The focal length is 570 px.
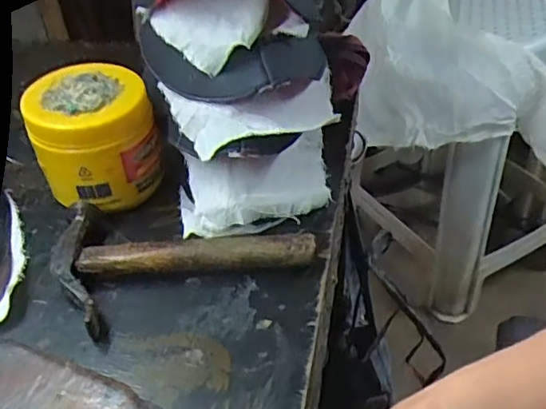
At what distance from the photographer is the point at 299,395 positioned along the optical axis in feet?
1.094

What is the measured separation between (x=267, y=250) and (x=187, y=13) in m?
0.191

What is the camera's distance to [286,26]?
1.390ft

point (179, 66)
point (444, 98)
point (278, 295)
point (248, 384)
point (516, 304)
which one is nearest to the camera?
point (248, 384)

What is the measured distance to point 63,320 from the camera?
390 mm

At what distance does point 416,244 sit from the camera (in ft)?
4.172

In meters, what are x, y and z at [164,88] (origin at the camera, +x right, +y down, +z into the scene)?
(-0.087, -0.093, 0.460)

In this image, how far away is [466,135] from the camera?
968 millimetres

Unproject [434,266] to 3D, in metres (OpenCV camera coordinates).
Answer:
(0.341, 0.130, 1.209)

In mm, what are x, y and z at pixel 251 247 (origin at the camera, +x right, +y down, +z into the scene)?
(-15, 30, 399)

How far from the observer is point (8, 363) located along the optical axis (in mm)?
341

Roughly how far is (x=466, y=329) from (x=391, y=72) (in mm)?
582

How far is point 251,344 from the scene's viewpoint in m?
0.364

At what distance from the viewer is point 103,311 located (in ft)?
1.290

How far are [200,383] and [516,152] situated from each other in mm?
1111

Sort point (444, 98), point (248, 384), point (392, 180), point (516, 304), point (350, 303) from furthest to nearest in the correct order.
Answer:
1. point (392, 180)
2. point (516, 304)
3. point (444, 98)
4. point (350, 303)
5. point (248, 384)

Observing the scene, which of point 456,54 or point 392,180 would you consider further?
point 392,180

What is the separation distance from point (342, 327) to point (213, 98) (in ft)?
1.907

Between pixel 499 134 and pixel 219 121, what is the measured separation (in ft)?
2.342

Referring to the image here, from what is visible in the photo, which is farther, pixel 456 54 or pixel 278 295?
pixel 456 54

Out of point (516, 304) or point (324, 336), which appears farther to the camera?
point (516, 304)

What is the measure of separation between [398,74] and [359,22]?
0.491 feet

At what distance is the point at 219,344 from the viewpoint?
366 millimetres
